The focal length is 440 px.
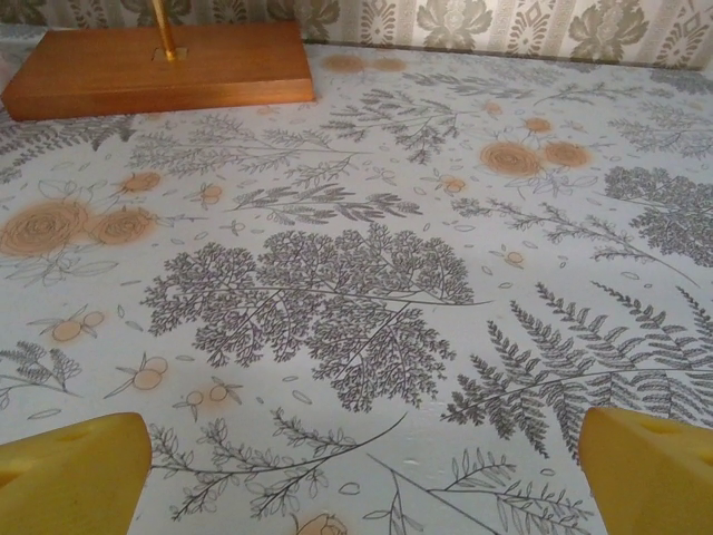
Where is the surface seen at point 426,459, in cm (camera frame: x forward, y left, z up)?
(15.8, -2.4, -7.0)

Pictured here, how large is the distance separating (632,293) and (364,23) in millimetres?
340

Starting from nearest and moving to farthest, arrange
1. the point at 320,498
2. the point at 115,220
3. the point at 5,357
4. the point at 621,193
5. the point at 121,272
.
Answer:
1. the point at 320,498
2. the point at 5,357
3. the point at 121,272
4. the point at 115,220
5. the point at 621,193

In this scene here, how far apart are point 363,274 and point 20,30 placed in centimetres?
44.0

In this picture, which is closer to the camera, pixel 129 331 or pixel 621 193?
pixel 129 331

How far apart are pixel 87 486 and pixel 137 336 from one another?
0.125 meters

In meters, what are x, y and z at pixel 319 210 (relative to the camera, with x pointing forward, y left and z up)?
(0.249, 0.023, 0.033)

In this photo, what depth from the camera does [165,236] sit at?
0.230 metres

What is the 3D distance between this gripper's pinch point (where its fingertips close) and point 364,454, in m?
0.073

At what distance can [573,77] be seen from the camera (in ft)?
1.254

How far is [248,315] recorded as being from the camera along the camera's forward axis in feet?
0.650

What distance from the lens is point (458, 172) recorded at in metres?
0.279

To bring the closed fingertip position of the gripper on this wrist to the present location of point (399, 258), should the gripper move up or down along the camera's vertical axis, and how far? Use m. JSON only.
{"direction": "up", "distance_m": 0.040}

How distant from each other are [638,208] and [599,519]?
0.188 meters

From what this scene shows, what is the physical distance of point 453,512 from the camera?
0.481ft

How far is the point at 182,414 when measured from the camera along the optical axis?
0.166 m

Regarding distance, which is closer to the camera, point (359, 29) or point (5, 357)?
point (5, 357)

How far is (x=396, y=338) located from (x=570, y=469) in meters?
0.083

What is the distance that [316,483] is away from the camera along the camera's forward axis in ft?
0.496

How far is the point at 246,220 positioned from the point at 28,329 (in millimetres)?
112

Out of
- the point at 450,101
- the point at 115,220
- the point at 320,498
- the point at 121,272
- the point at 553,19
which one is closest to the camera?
the point at 320,498

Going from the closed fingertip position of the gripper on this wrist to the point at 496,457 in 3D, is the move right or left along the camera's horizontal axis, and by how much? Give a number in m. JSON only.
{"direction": "right", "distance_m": 0.049}

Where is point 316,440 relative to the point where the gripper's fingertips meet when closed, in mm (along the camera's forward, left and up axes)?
(68, 17, -29)

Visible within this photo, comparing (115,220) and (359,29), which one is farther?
(359,29)

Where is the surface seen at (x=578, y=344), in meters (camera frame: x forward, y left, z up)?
(0.194, -0.098, -0.035)

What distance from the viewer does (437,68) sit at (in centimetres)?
38.3

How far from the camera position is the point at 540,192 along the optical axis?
26.8 centimetres
